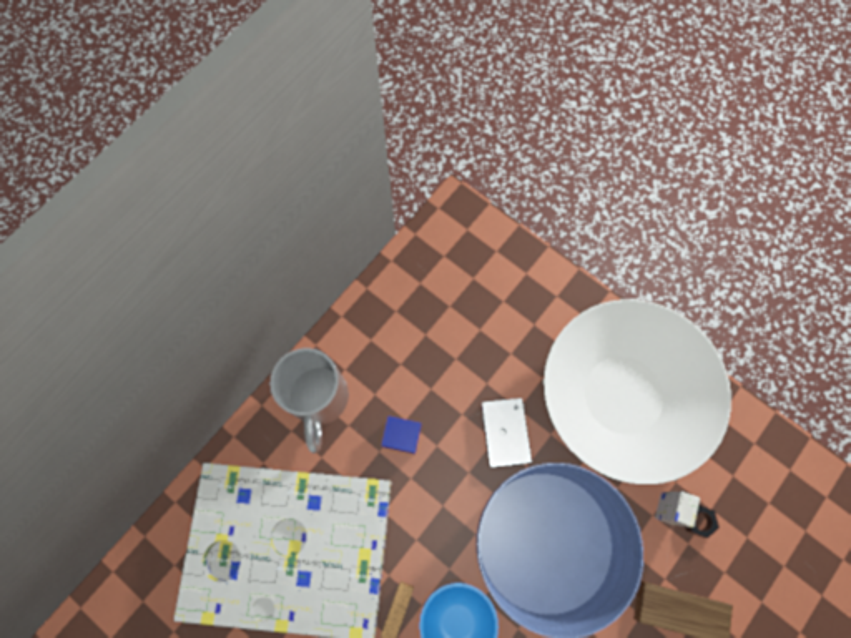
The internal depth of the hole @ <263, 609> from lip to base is 0.5 centimeters.
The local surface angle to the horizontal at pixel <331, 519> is 0 degrees.
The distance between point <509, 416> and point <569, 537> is 15.1 centimeters.
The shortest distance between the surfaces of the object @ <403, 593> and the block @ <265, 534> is 0.7 centimeters.
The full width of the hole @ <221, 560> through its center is 4.3 centimeters.
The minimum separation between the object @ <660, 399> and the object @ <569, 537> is 1.0 centimeters.
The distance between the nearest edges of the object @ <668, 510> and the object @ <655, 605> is 6.8 centimeters.
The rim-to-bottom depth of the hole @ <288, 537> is 1.0 centimeters.
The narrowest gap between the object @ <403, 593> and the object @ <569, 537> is 7.7 centimeters.
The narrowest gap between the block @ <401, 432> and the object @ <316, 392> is 5.5 centimeters.
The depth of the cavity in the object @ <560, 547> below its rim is 8.3 centimeters.
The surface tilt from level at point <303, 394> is 0 degrees.
